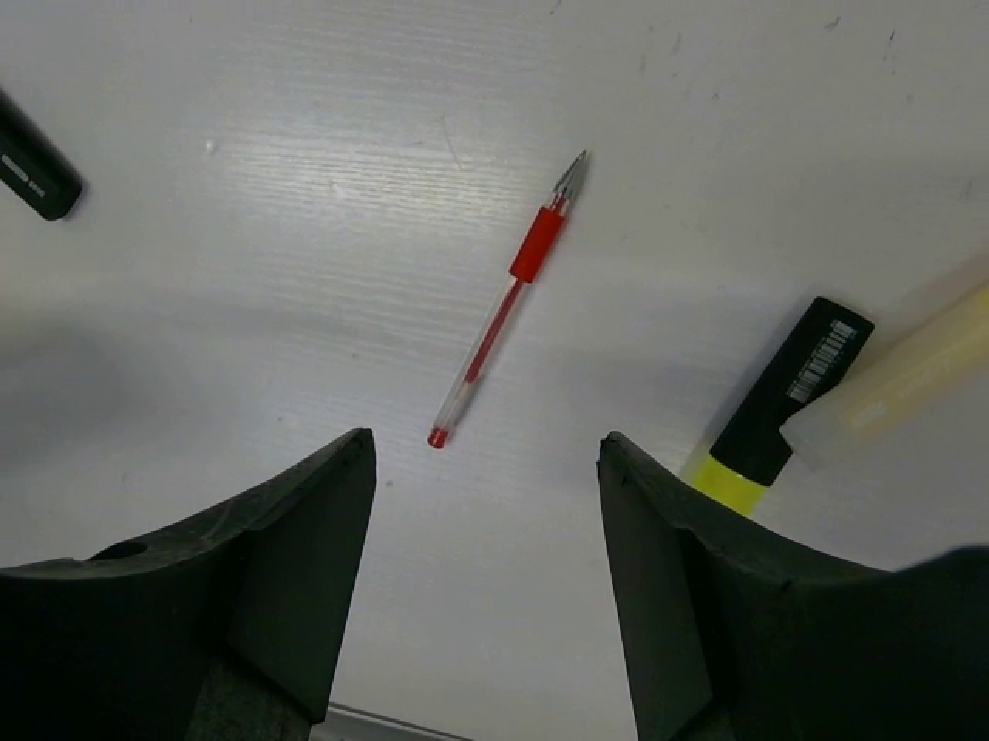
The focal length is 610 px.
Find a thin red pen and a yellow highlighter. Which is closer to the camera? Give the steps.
Thin red pen: at (553, 212), depth ~ 23.3 cm
Yellow highlighter: at (946, 351), depth ~ 20.5 cm
Depths: 20.5 < 23.3
Closer to the camera: yellow highlighter
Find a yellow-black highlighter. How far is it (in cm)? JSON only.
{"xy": [750, 451], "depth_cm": 23.3}
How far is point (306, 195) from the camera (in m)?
0.257
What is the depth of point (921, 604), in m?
0.038
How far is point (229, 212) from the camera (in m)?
0.265
